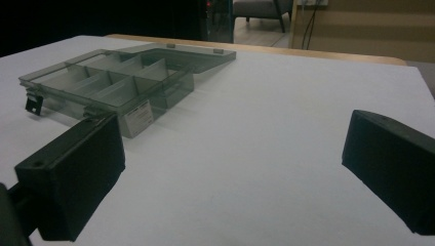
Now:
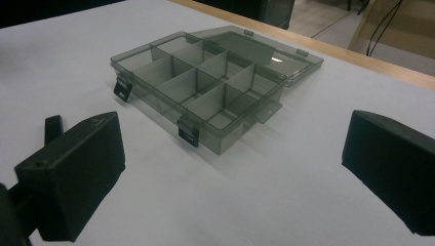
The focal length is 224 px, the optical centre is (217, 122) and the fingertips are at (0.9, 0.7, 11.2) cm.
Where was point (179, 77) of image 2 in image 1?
[88, 79]
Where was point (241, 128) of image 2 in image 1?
[150, 110]
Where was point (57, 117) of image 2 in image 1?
out of view
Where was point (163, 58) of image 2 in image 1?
[76, 70]
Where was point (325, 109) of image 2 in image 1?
[238, 86]
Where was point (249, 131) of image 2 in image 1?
[164, 115]
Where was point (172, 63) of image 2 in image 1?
[87, 73]
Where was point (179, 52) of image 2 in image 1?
[93, 63]
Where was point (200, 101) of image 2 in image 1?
[106, 92]
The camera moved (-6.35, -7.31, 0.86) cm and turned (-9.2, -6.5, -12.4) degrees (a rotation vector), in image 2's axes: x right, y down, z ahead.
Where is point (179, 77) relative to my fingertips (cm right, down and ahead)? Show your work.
Same point in image 1: (88, 79)
Lens distortion: small
Corrected for the turn = (88, 79) rotated by (9.2, 6.5, 12.4) degrees = (130, 19)
Disparity in y = 19 − 77 = -58 px
Pixels from centre = 19 − 122 = -103 px
Depth = (focal length × move down − pixels from centre × move ahead) / disparity = (224 × (-7.31) − (-103) × 0.86) / (-58) = (-1637.44 − (-88.58)) / (-58) = -1548.86 / (-58) = 26.7 cm
Right of the camera = (x − centre x) × depth / focal length = (179 − 217) × 26.7 / 224 = -4.5 cm
Down from the camera = (y − centre y) × depth / focal length = (77 − 122) × 26.7 / 224 = -5.4 cm
Offset = (right, down, depth) − fingertips = (-4.5, -5.4, 26.7) − (0.9, 0.7, 11.2) = (-5.4, -6.1, 15.5) cm
Between the fingers? no
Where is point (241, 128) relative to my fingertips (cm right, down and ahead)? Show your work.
Same point in image 1: (150, 110)
Lens distortion: small
Corrected for the turn = (150, 110) rotated by (9.2, 6.5, 12.4) degrees = (183, 63)
Disparity in y = 63 − 128 = -65 px
Pixels from centre = 63 − 122 = -59 px
Depth = (focal length × move down − pixels from centre × move ahead) / disparity = (224 × (-7.31) − (-59) × 0.86) / (-65) = (-1637.44 − (-50.74)) / (-65) = -1586.7 / (-65) = 24.4 cm
Right of the camera = (x − centre x) × depth / focal length = (241 − 217) × 24.4 / 224 = 2.6 cm
Down from the camera = (y − centre y) × depth / focal length = (128 − 122) × 24.4 / 224 = 0.7 cm
Offset = (right, down, depth) − fingertips = (2.6, 0.7, 24.4) − (0.9, 0.7, 11.2) = (1.7, 0.0, 13.2) cm
Between the fingers? no
